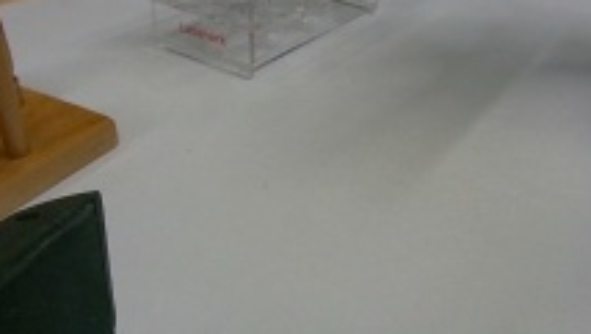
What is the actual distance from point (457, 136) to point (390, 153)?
4.2 centimetres

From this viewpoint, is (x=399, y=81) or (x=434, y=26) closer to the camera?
(x=399, y=81)

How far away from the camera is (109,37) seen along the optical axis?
417mm

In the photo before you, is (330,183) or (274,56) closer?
(330,183)

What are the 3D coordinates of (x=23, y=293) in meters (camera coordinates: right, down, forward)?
(-0.031, 0.015, 0.071)

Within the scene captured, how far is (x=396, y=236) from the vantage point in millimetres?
247

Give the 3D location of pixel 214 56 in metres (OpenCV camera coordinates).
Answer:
(-0.049, -0.068, 0.381)

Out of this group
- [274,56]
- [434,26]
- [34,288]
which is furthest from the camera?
[434,26]

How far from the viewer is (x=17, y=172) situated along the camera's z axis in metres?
0.257

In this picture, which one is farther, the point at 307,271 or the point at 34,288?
the point at 307,271

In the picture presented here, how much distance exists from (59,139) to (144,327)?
4.40 inches

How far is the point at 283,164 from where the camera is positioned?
0.291 m

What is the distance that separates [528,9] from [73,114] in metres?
0.370

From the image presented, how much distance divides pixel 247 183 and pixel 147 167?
0.160ft

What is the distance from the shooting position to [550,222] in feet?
0.836

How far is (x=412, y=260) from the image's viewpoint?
0.235 m

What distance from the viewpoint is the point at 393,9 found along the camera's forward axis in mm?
478

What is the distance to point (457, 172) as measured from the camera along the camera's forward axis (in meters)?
0.287

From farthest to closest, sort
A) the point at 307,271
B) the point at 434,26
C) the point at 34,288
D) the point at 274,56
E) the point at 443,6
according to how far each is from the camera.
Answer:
the point at 443,6, the point at 434,26, the point at 274,56, the point at 307,271, the point at 34,288

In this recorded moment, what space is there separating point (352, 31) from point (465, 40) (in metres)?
0.082

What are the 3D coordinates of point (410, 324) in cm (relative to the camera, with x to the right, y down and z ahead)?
(4.1, 5.6, 20.7)

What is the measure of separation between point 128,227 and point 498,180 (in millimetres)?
169

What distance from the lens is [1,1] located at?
1.705 feet
